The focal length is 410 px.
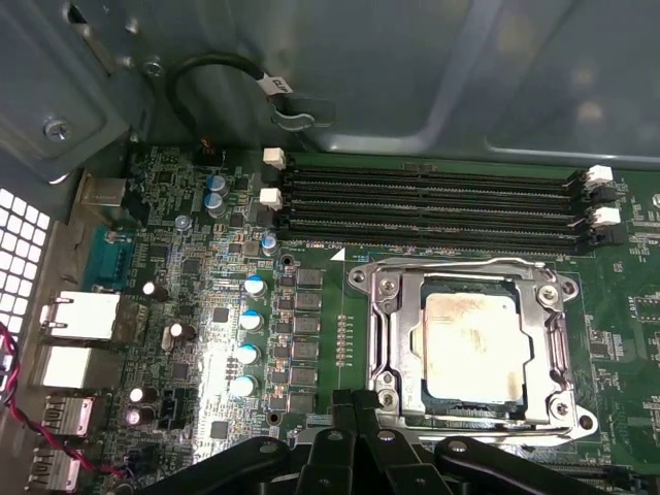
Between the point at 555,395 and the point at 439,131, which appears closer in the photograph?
the point at 555,395

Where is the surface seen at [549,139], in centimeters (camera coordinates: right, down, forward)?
(10.2, -5.2, 18.6)

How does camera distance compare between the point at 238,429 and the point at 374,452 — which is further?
the point at 238,429

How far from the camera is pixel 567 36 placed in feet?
0.435

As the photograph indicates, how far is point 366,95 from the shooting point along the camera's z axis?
6.68 inches

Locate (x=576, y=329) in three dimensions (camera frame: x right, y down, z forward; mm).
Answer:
(109, 34, 177)

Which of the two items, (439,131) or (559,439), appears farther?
(439,131)

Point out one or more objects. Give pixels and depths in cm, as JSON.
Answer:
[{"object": "green board", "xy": [187, 197], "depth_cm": 19.4}, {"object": "cpu cover", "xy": [554, 341], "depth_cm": 17.0}]

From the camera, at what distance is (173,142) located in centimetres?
20.0

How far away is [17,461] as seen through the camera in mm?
137

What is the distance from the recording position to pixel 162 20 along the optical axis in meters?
0.135

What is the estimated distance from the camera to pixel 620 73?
147 mm

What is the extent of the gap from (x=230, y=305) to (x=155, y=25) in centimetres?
10.9

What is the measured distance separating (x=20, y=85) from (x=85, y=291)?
86 mm

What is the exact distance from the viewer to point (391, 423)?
160mm

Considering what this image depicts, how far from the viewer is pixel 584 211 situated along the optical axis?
183 millimetres

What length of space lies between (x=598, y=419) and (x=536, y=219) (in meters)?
0.088

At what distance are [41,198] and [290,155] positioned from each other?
4.09 inches
